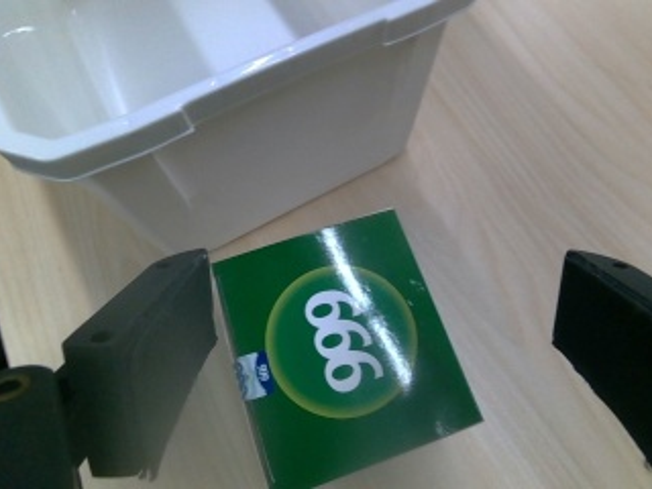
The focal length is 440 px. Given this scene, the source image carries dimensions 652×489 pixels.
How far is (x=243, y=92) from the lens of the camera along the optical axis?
0.461ft

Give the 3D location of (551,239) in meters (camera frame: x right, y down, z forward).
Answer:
(0.128, -0.003, 0.245)

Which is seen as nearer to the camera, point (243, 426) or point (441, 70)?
point (243, 426)

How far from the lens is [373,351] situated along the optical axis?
0.153 m

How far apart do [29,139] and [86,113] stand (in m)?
0.176

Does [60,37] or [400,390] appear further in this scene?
[60,37]

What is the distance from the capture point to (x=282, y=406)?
14.8 cm

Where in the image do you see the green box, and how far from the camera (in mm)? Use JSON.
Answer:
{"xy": [347, 353], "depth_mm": 153}

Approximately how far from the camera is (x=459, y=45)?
295 mm

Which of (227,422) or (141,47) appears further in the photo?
(141,47)

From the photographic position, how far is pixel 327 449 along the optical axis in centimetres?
14.3

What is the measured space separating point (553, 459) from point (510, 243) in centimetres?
11.1

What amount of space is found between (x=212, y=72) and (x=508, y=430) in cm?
27.5

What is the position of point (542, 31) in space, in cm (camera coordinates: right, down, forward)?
(15.0, -14.7, 29.8)

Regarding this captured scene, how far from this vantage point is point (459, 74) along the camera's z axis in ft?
0.941

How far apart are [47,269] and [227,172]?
141mm

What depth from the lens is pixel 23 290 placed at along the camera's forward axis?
0.812ft

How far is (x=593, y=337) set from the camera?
0.275 feet
